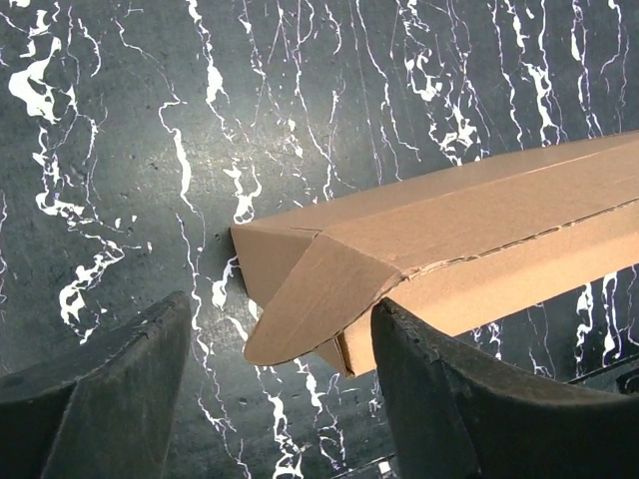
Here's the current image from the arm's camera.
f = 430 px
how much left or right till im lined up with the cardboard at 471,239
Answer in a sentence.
In the left-right direction, the cardboard is displaced from the claw by 6.8 cm right.
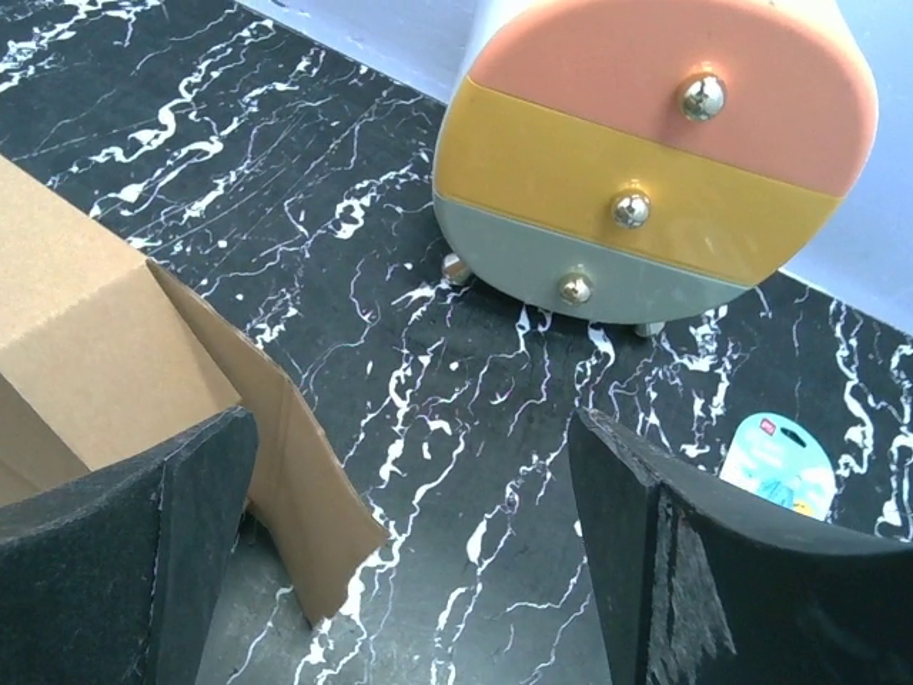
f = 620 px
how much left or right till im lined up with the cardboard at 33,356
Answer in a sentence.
In the left-right direction, the cardboard at 33,356 is displaced from the claw by 10.9 cm left.
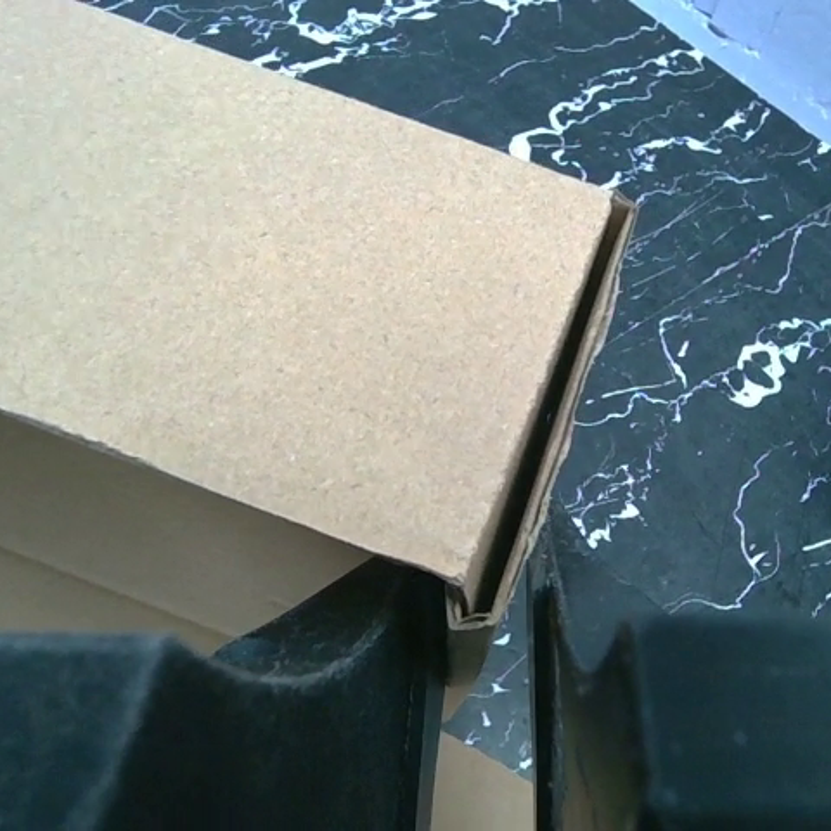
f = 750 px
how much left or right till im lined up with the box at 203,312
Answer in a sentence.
In the left-right direction, the box is displaced from the claw by 3.0 cm left.
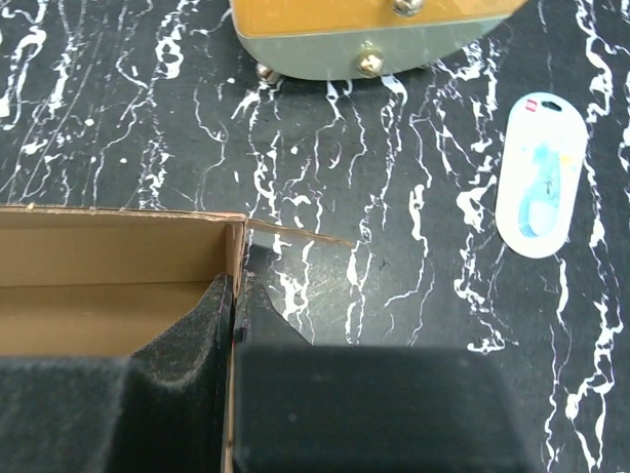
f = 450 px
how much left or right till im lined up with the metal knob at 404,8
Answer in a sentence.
In the left-right direction, the metal knob at 404,8 is displaced from the claw by 10.8 cm right.
